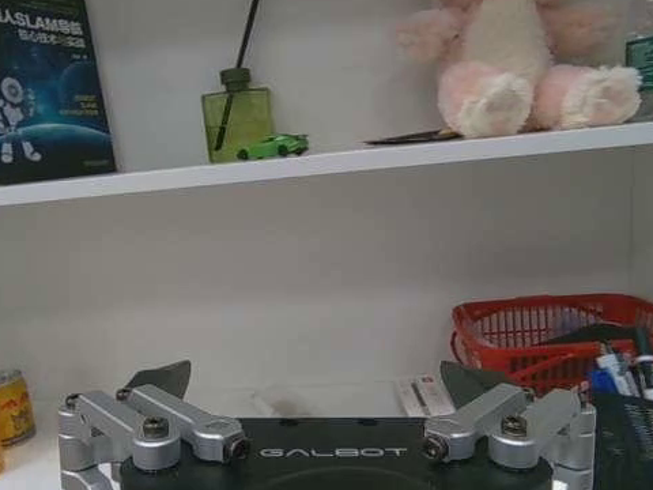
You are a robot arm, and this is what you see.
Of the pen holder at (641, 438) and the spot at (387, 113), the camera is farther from the spot at (387, 113).
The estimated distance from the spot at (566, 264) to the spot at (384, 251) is 9.7 inches.
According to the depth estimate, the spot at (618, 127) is 19.2 inches from the camera.
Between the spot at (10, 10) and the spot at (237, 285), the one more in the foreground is the spot at (10, 10).
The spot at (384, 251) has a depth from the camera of 29.4 inches.
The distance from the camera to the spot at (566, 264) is 29.4 inches.
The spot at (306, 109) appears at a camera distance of 28.2 inches.
